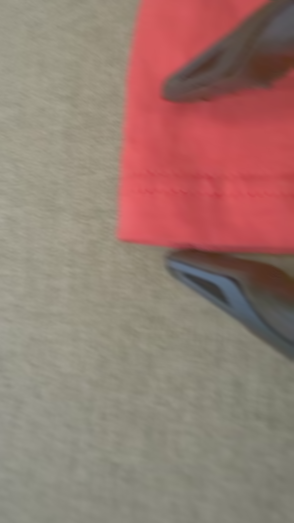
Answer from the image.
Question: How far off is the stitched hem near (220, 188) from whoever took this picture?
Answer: Approximately 0.097m

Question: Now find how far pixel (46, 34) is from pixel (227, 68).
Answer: Approximately 0.097m

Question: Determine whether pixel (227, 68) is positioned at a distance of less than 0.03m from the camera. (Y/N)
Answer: N

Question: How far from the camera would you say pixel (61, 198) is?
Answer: Approximately 0.126m

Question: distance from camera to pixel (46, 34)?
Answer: Approximately 0.135m

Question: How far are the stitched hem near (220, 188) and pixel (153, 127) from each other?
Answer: Approximately 0.027m

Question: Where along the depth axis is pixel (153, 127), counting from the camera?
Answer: Approximately 0.105m

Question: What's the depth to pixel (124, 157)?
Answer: Approximately 0.110m

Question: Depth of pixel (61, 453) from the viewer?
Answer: Approximately 0.120m

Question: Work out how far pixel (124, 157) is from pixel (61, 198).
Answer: Approximately 0.029m

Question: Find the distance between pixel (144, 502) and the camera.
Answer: Approximately 0.107m

